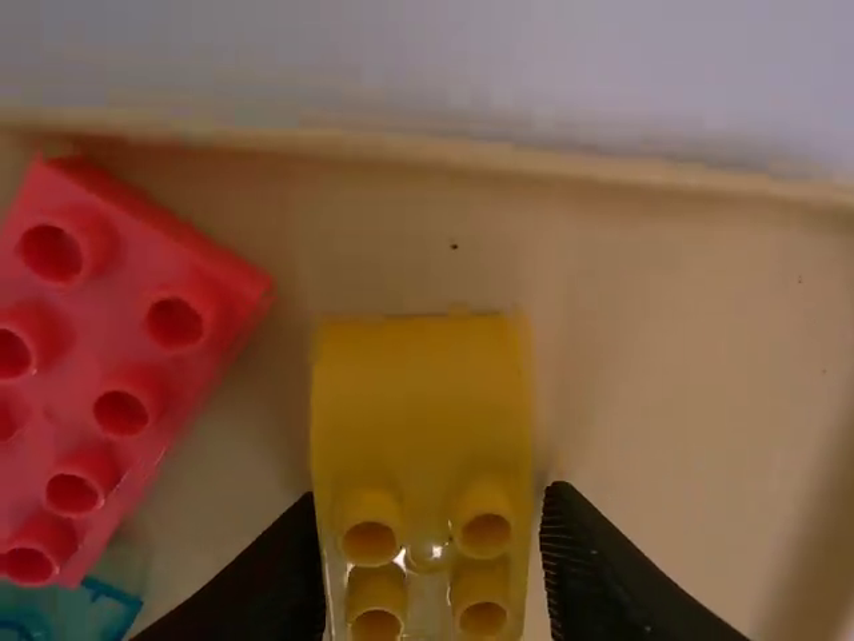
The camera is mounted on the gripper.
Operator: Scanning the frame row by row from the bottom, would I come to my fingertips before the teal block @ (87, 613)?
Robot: No.
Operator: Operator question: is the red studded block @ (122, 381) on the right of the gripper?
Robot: no
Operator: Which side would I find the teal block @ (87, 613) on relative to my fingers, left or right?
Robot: I'd say left.
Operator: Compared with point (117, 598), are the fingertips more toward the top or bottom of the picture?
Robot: The fingertips are closer to the top edge than point (117, 598).
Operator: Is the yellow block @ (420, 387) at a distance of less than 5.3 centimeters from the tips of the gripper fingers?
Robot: yes
